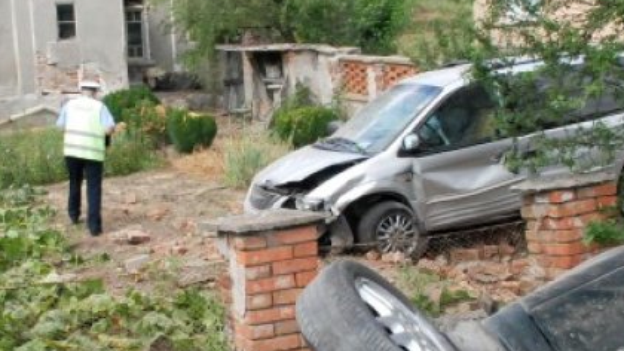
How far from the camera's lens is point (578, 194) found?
272 inches

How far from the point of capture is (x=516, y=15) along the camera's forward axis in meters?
7.37

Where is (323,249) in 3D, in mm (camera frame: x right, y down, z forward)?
(101, 669, 10374)

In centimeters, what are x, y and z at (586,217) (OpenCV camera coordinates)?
(165, 26, 694)

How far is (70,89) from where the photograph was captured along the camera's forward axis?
102 feet

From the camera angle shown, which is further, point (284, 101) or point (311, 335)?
point (284, 101)

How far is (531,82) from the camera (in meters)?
7.01

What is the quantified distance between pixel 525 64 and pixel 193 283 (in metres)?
2.86

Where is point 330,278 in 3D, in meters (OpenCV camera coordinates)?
(0.06, 0.33, 3.60)

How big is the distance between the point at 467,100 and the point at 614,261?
22.5 ft

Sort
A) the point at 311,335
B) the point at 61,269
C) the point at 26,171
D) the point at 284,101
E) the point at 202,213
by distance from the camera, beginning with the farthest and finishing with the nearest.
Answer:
1. the point at 284,101
2. the point at 26,171
3. the point at 202,213
4. the point at 61,269
5. the point at 311,335

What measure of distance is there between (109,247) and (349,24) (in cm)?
1459

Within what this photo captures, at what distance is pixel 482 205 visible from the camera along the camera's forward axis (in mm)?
10713

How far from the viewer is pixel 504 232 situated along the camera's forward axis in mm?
11174

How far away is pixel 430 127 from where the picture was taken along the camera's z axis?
1065 centimetres

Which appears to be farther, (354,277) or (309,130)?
(309,130)

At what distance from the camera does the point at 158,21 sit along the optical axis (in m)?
34.7

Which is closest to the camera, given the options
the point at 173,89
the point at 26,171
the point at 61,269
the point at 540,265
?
the point at 540,265

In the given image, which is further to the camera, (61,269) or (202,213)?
(202,213)

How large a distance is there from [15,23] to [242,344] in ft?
87.1

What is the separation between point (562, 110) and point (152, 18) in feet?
94.7

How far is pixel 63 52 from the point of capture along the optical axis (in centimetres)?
3090

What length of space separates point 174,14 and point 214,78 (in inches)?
87.3
